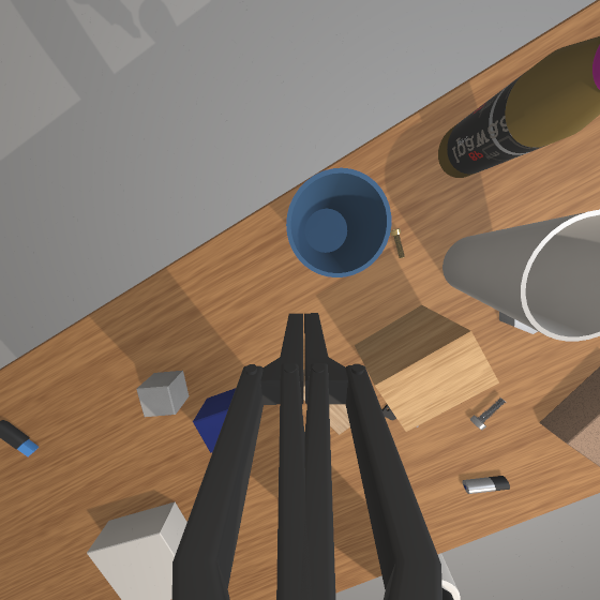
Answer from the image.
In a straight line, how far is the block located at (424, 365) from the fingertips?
11.7 centimetres
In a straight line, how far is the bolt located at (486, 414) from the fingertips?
28.5 centimetres
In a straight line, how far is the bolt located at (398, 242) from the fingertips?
15.6 centimetres
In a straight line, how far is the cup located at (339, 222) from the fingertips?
14.0 centimetres
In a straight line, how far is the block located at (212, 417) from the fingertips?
17.8 centimetres
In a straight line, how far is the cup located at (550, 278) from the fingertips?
21.6 centimetres
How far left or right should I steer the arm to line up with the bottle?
13.0 centimetres to the right
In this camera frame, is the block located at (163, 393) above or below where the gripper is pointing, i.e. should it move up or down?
Down
